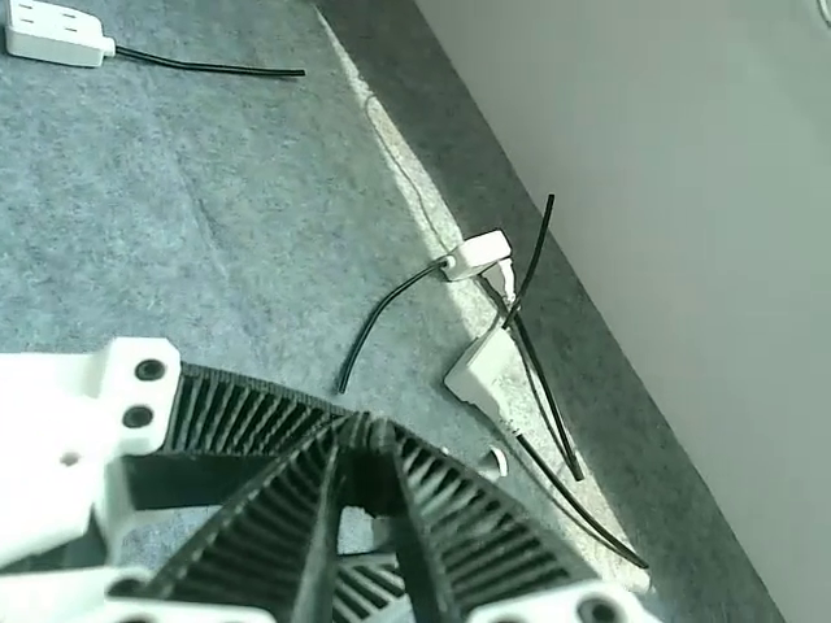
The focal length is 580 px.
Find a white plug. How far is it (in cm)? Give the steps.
Pixel: (481, 252)
Opposite edges: (467, 240), (482, 270)
Apparent size = sqrt((482 - 467)**2 + (270 - 240)**2) = 34 px
Physical size ~ 2.6 cm
Distance = focal length * physical size / apparent size = 580 * 2.6 / 34 = 44.4 cm
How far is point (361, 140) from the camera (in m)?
0.460
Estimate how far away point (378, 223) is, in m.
0.430
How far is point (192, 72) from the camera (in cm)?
40.4
